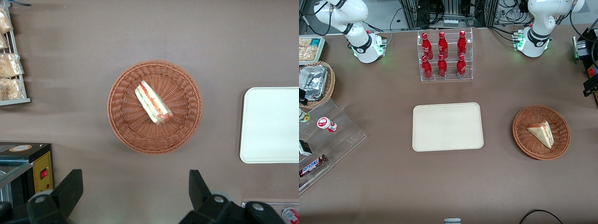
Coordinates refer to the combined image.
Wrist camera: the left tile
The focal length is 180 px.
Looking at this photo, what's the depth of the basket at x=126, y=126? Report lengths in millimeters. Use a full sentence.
The distance between the lens and the basket at x=126, y=126 is 606 mm.

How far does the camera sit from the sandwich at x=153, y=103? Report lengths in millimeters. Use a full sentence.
The sandwich at x=153, y=103 appears at a camera distance of 500 mm.

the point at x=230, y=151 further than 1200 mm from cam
nope

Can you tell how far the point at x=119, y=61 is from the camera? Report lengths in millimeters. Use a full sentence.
The estimated depth of the point at x=119, y=61 from the camera is 588 mm.

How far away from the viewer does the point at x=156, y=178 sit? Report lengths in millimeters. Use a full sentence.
The point at x=156, y=178 has a depth from the camera of 656 mm.

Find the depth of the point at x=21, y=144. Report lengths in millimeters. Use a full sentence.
The image puts the point at x=21, y=144 at a depth of 616 mm.

